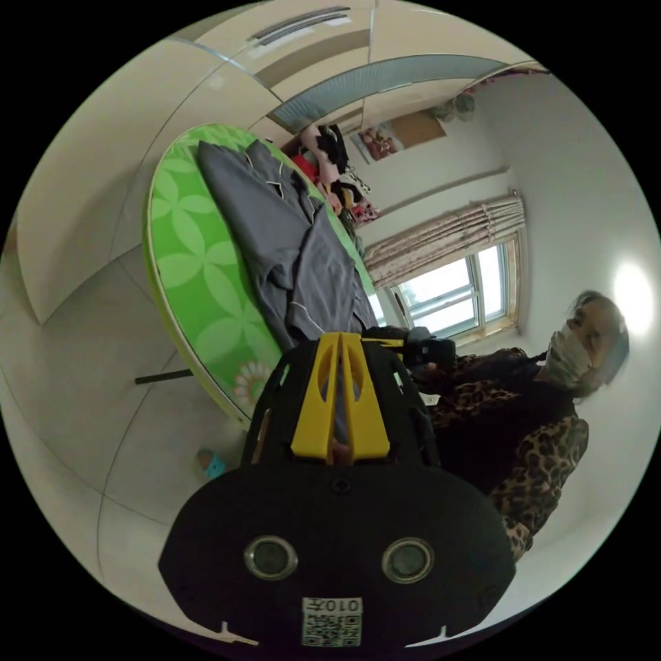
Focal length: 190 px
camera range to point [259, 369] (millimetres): 226
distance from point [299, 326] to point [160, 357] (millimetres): 967
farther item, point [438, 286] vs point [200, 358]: point [438, 286]
